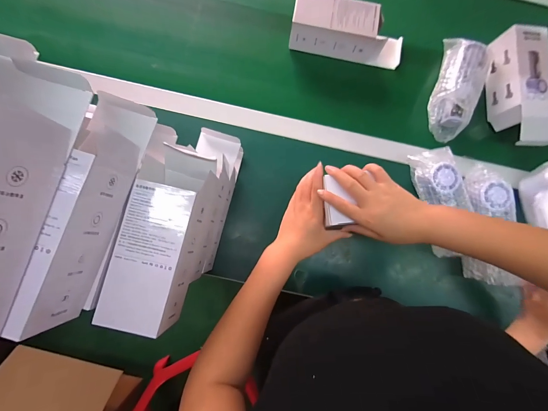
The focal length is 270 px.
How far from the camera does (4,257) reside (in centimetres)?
20.2

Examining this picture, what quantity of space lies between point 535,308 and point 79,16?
103.6cm

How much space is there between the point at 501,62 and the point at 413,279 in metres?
0.475

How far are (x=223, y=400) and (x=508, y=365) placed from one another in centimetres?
24.9

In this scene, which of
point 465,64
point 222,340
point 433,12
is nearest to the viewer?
point 222,340

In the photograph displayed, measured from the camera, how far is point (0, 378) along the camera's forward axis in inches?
34.91

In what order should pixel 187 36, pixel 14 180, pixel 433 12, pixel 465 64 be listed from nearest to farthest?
pixel 14 180 → pixel 465 64 → pixel 187 36 → pixel 433 12

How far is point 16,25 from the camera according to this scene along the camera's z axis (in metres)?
0.545

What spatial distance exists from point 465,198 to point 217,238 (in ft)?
1.444

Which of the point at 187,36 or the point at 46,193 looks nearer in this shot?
the point at 46,193

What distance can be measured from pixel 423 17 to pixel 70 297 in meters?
0.927

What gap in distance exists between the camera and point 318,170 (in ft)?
1.227

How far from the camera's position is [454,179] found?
18.56 inches

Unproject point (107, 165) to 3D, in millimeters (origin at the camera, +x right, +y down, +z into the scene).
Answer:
(-159, -38, 257)

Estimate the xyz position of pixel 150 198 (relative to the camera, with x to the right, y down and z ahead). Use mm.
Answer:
(-141, -7, 306)

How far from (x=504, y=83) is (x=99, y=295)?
2.534 ft

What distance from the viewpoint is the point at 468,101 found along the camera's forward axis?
49.5cm

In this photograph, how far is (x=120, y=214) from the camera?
0.297m

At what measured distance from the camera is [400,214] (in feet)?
1.079

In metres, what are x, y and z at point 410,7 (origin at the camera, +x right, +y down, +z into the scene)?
(0.351, -0.507, 0.668)

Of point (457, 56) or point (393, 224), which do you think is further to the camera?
point (457, 56)

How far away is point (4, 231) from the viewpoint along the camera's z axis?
0.646 ft
